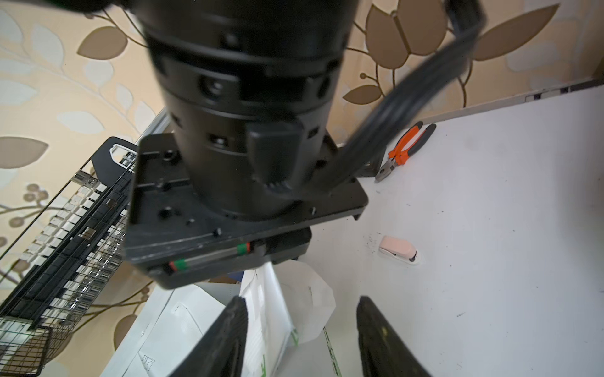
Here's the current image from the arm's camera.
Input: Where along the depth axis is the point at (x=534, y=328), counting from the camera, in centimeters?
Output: Around 23.7 cm.
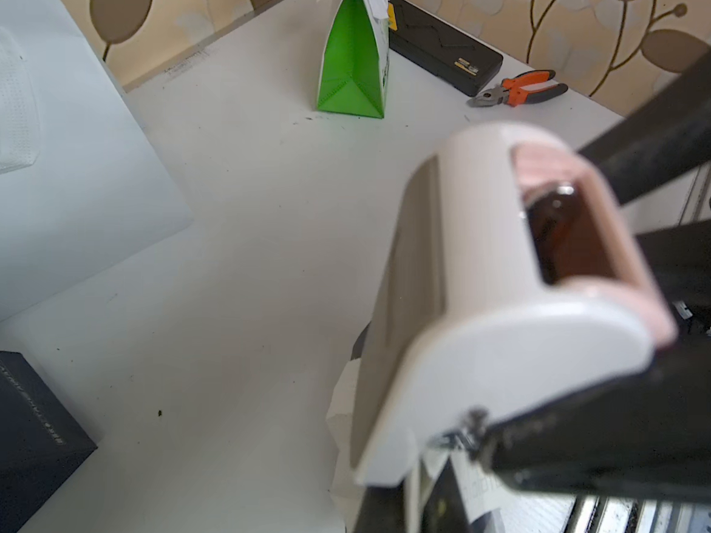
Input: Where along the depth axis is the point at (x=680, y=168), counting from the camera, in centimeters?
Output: Around 6.1 cm.
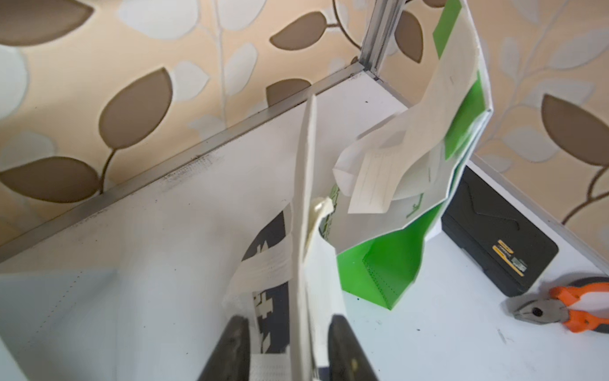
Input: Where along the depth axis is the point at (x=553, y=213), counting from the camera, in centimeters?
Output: Around 48.3 cm.
